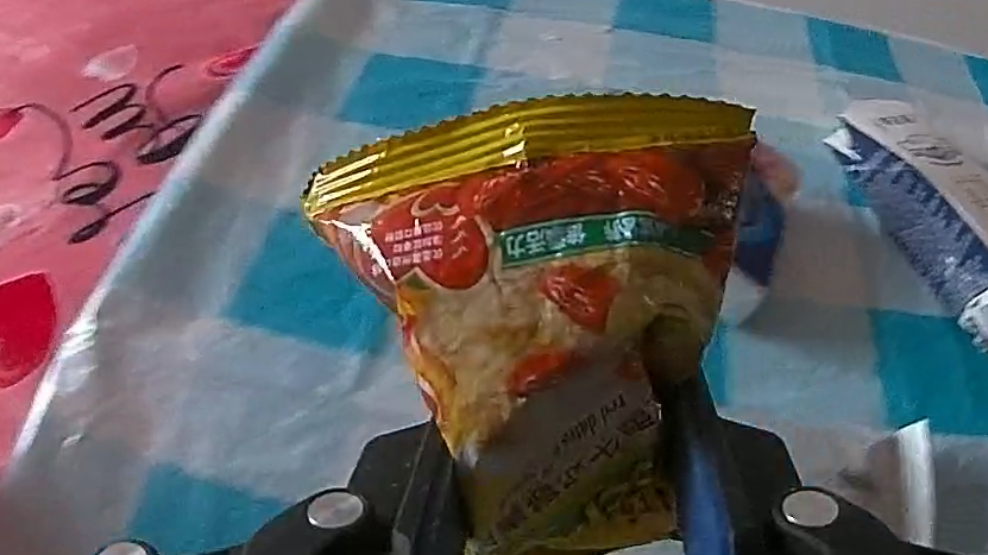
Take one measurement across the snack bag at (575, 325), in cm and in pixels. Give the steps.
Actual size: about 6.8 cm
Edges: (510, 105), (641, 542)
Size in the image = sqrt((641 - 510)^2 + (542 - 105)^2) = 456 px
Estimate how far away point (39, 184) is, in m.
0.406
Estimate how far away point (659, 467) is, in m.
0.099
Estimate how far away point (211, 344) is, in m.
0.211
